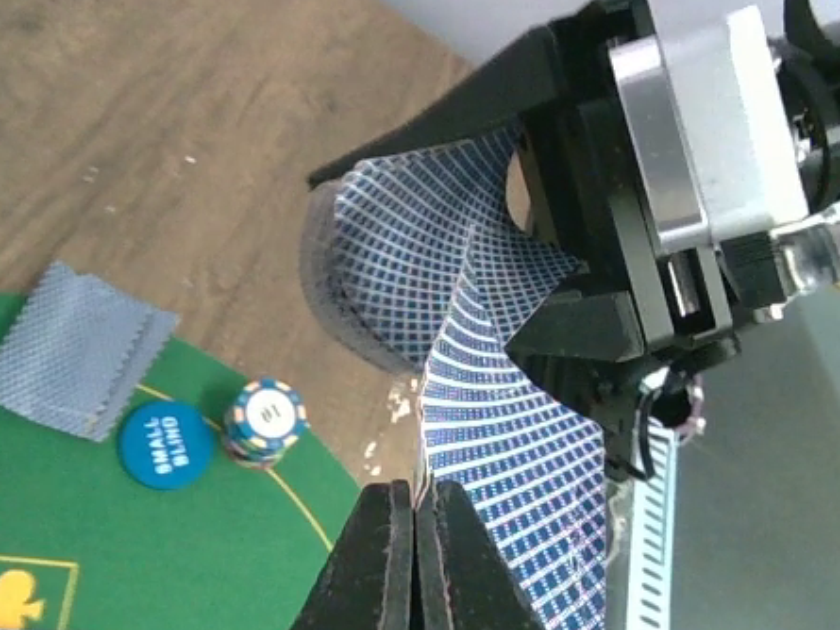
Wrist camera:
To grasp the blue disc at 165,444, what opening width is needed?
(A) 5 centimetres (B) 2 centimetres (C) 3 centimetres (D) 7 centimetres
-> A
Guess how far the blue disc at 165,444 is from the lens.
(A) 40 centimetres (B) 81 centimetres
-> A
